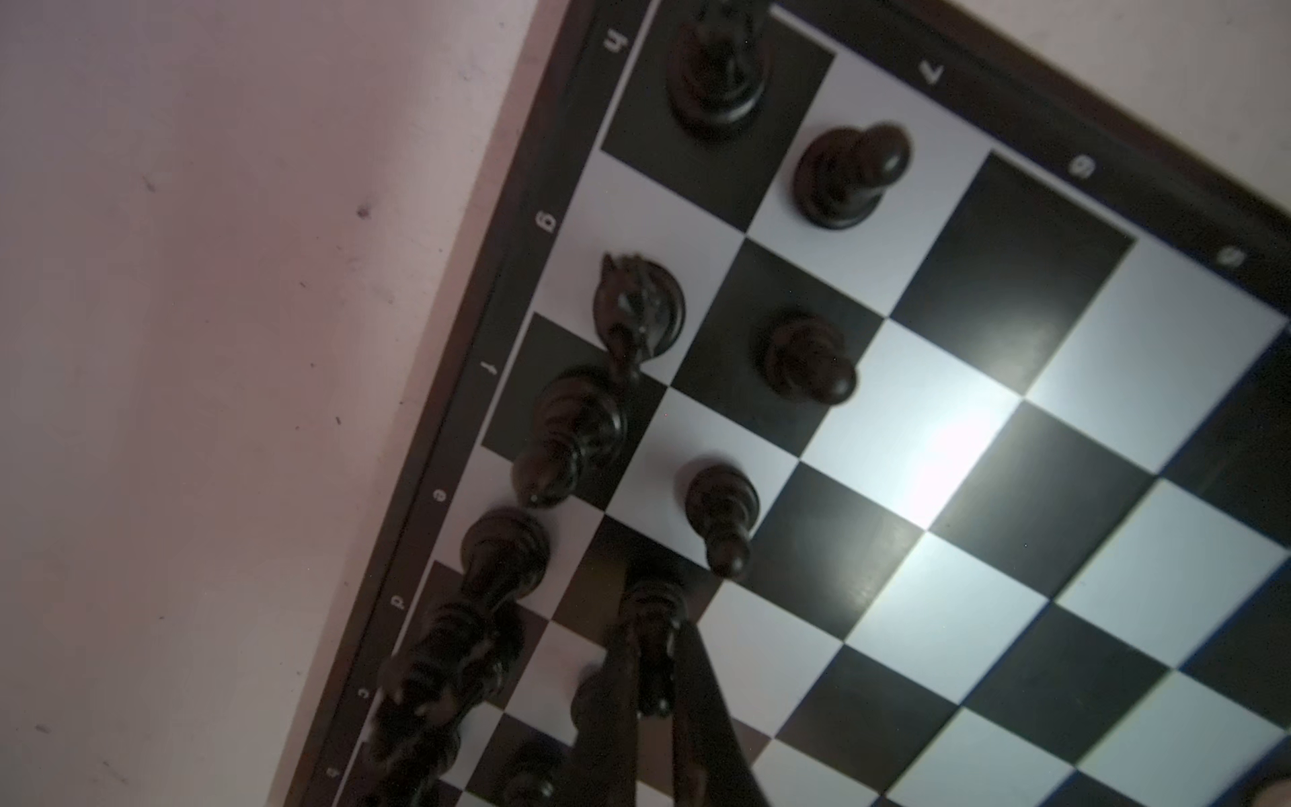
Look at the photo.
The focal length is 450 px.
Before I do anything, I need to know how wide the black pawn at (723, 506) is. 1.4 cm
What's the camera's distance to the board at (1002, 623)? 10.2 cm
Roughly how far is the black pawn at (723, 506) from the board at (1002, 623) in the actual scene? 7.2 cm
